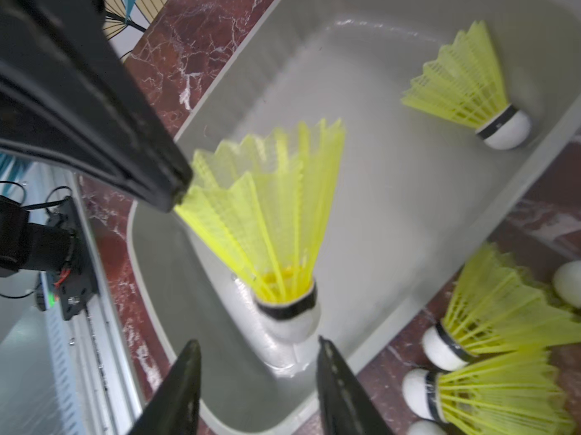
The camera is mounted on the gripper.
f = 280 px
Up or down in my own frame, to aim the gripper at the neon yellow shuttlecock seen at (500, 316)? down
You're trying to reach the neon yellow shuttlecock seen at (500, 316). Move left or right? right
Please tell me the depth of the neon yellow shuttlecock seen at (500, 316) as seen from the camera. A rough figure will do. 152 mm
